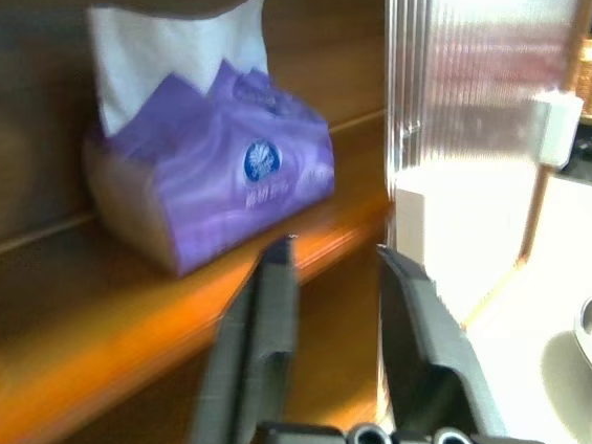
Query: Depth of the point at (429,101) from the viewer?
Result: about 217 millimeters
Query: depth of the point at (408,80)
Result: about 200 millimeters
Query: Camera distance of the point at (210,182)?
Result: about 196 millimeters
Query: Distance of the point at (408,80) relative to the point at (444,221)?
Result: about 92 millimeters
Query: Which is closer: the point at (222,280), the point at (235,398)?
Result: the point at (235,398)
